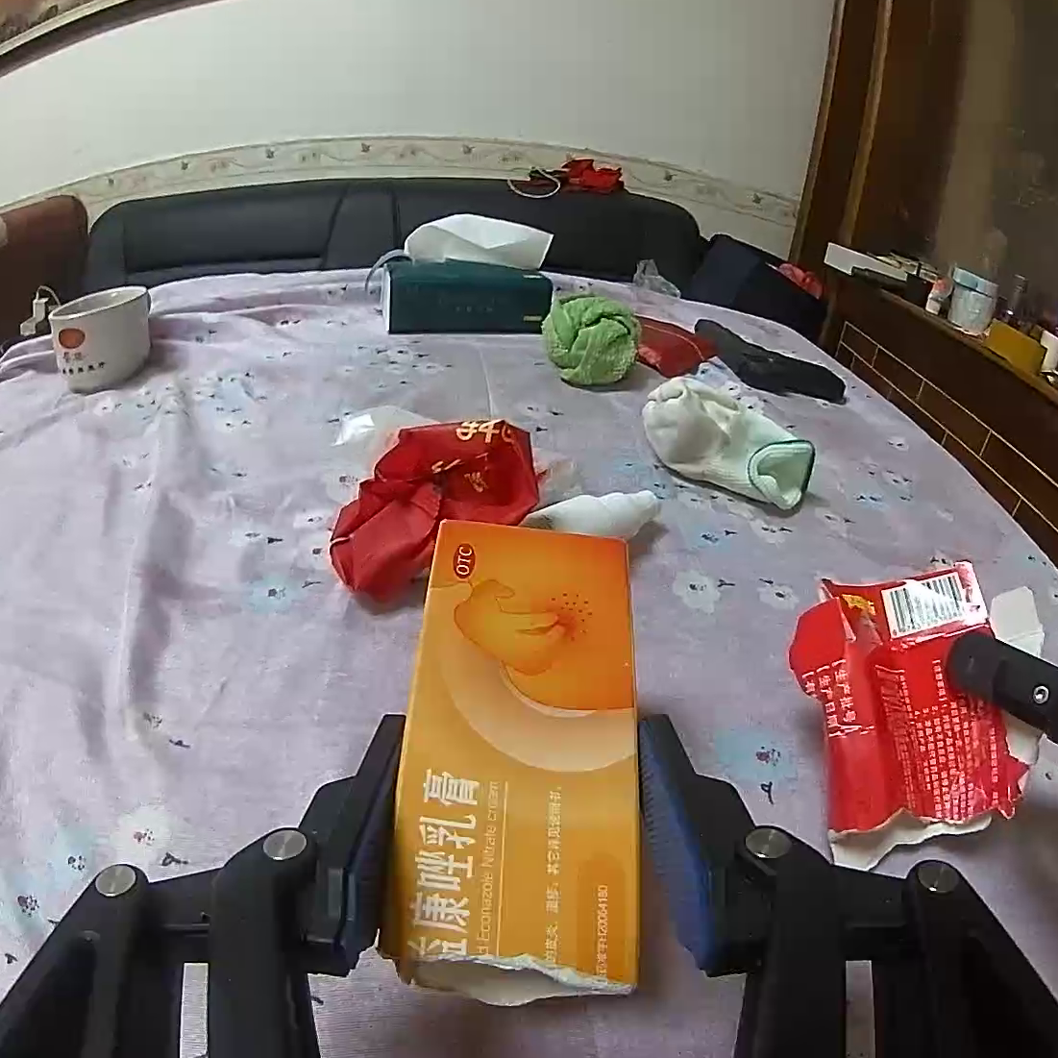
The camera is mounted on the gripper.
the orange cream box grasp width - 4.5 centimetres.
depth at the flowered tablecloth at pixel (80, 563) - 20.5 centimetres.
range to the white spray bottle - 23.4 centimetres.
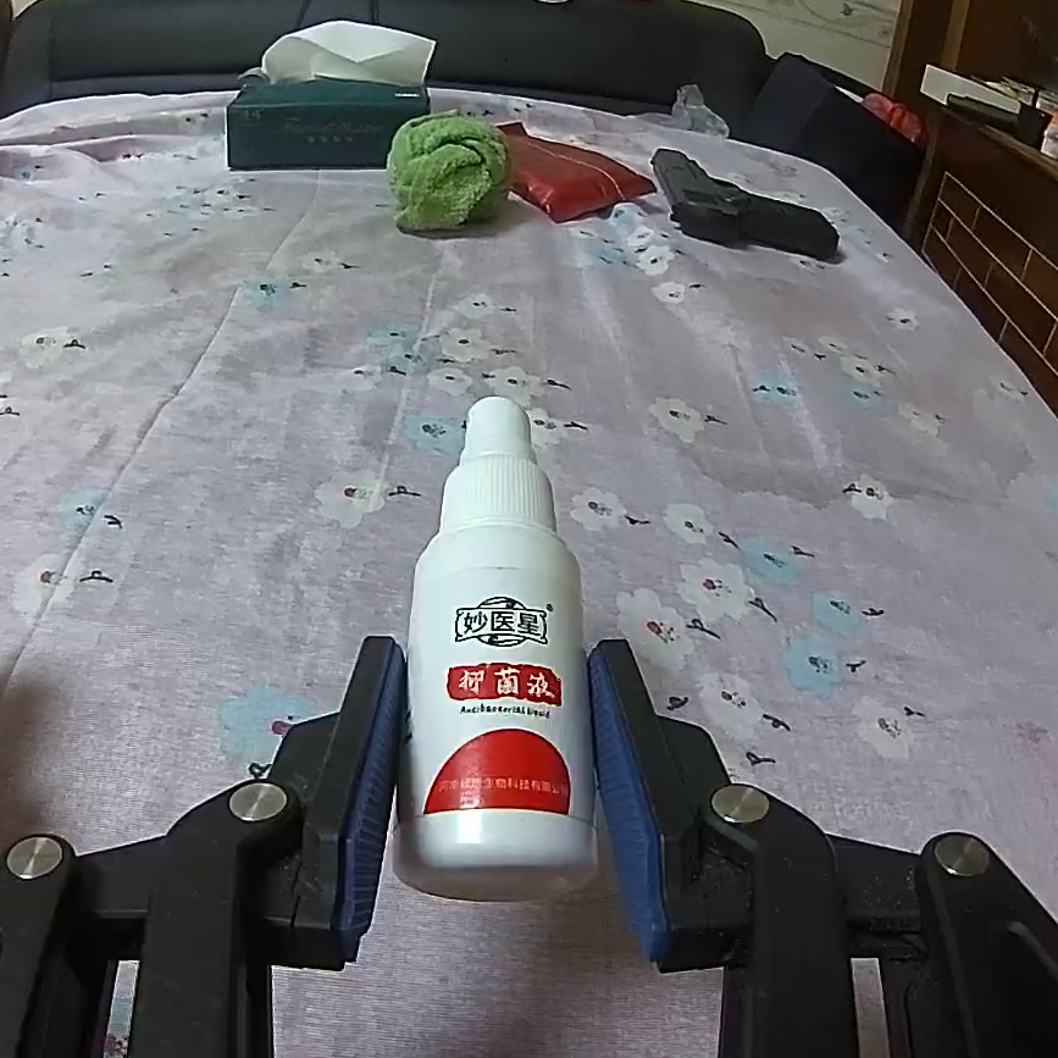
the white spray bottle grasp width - 2.7 centimetres.
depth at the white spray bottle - 10.6 centimetres.
